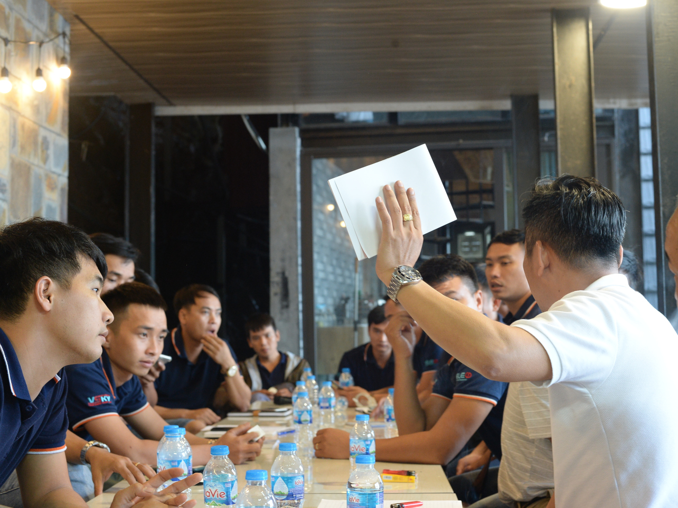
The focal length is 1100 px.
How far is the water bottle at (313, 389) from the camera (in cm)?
457.0
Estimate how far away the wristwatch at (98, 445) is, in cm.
245.0
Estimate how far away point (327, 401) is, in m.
4.040
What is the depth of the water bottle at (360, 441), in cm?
257.0
